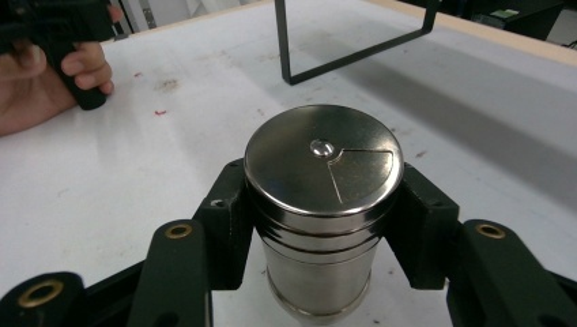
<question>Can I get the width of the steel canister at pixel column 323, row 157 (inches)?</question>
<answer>1.4</answer>
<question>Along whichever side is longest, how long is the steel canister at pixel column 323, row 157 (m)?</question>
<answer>0.066</answer>
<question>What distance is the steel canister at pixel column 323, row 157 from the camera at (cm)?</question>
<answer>7.7</answer>
